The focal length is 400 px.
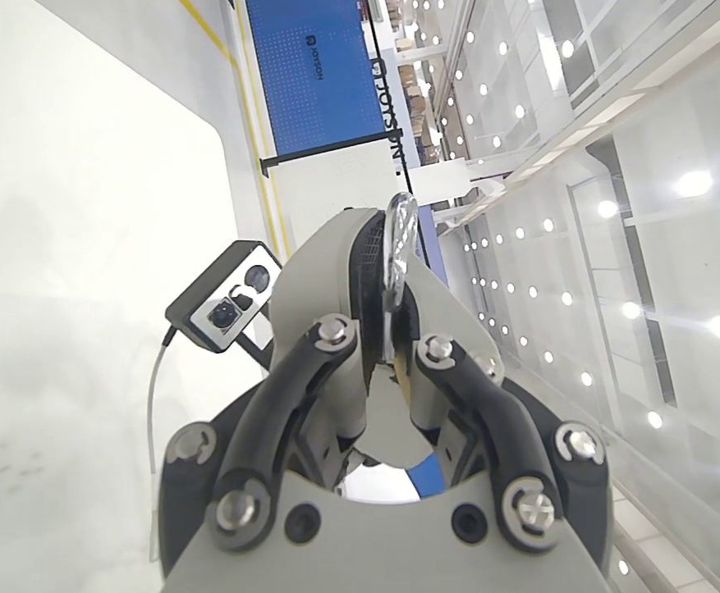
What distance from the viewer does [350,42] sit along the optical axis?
290.2cm

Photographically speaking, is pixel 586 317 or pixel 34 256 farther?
pixel 586 317

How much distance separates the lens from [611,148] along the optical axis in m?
7.480

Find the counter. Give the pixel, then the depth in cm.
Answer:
(7, 145), 27.2 cm

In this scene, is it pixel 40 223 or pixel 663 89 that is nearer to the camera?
pixel 40 223

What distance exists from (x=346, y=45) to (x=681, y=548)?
10265 millimetres

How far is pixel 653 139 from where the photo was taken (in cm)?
646.3

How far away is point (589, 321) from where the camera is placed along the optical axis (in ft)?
28.819

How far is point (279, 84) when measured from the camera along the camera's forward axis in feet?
9.823

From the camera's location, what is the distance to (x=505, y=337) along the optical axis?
10020 mm

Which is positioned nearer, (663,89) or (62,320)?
(62,320)

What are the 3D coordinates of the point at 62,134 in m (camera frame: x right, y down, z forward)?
(-0.250, -0.134, 0.325)

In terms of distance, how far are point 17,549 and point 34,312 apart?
0.147 m

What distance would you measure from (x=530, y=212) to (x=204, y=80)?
8650 millimetres

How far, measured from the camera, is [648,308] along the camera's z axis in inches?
303.00

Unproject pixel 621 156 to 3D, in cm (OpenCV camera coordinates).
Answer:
(538.8, -286.5, 731.5)

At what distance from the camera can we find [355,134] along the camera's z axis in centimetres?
302.3

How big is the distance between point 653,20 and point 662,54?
109.0 centimetres
